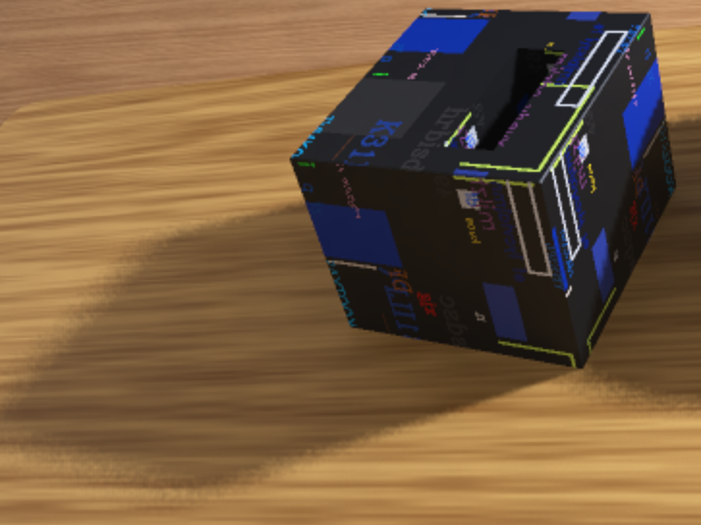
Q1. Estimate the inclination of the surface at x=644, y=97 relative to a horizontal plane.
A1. 90 degrees

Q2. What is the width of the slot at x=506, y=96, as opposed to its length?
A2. 1.8 cm

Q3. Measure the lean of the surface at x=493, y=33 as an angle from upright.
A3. 90 degrees

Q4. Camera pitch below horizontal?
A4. 36 degrees

